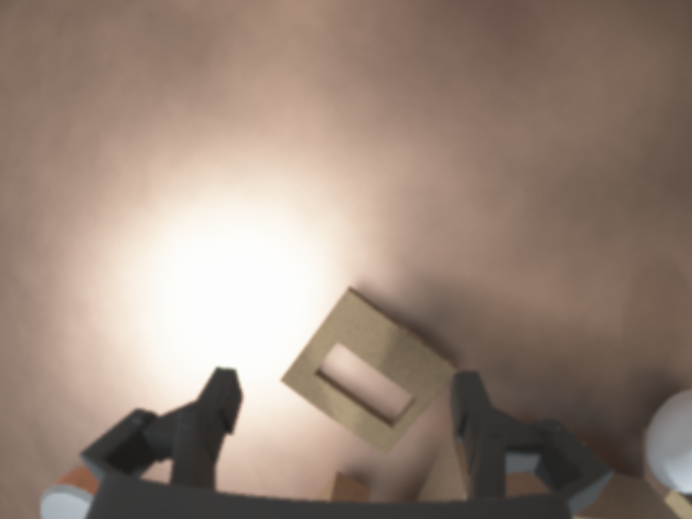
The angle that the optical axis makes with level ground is 82°.
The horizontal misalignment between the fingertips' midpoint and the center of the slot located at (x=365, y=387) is 2.9 centimetres.
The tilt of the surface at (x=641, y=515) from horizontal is 89°.
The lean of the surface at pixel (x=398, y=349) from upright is 90°.
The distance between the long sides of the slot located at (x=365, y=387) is 2.0 centimetres.
